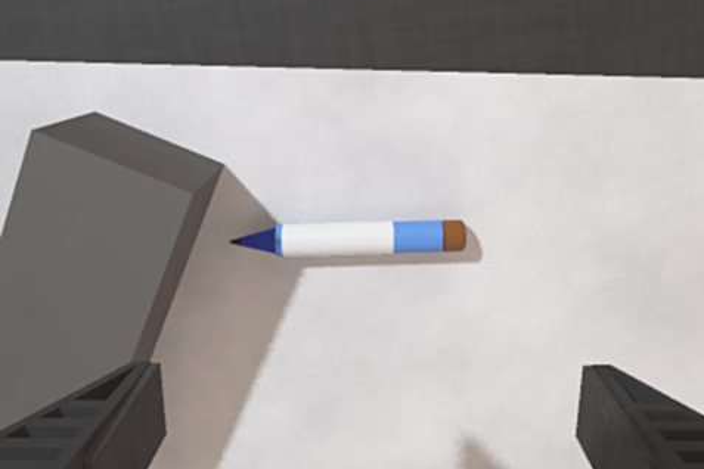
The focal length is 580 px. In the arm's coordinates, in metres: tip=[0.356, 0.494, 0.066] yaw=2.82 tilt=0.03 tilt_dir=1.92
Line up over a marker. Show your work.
Marker: at (359, 238)
Where the gripper would land: (367, 230)
Gap right in the picture ≈ -0.002 m
Gap up in the picture ≈ -0.003 m
Picture right, in the arm's axes = (cos(yaw), sin(yaw)) = (cos(2.82), sin(2.82)) = (-0.949, 0.316)
Picture up, in the arm's axes = (-sin(yaw), cos(yaw)) = (-0.316, -0.949)
Move = gap right * picture right + gap up * picture up = -0.002 * (-0.949, 0.316) + (-0.003) * (-0.316, -0.949) = (0.003, 0.002) m
Goal = tip + move = (0.356, 0.494) + (0.003, 0.002) = (0.359, 0.496) m
Length of the move = sqrt(0.003^2 + 0.002^2) = 0.004 m
Lined up before moving (within 0.02 m)? 0.004 < 0.02, so yes
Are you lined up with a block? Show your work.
Block: at (92, 254)
Where the gripper would land: (367, 230)
Gap right in the picture ≈ -0.082 m
Gap up in the picture ≈ 0.002 m
Picture right, in the arm's axes = (cos(yaw), sin(yaw)) = (cos(2.82), sin(2.82)) = (-0.949, 0.316)
Picture up, in the arm's axes = (-sin(yaw), cos(yaw)) = (-0.316, -0.949)
Move = gap right * picture right + gap up * picture up = -0.082 * (-0.949, 0.316) + 0.002 * (-0.316, -0.949) = (0.077, -0.028) m
Goal = tip + move = (0.356, 0.494) + (0.077, -0.028) = (0.433, 0.466) m
Length of the move = sqrt(0.077^2 + (-0.028)^2) = 0.082 m
Lined up (within 0.02 m)? 0.082 >= 0.02, so no
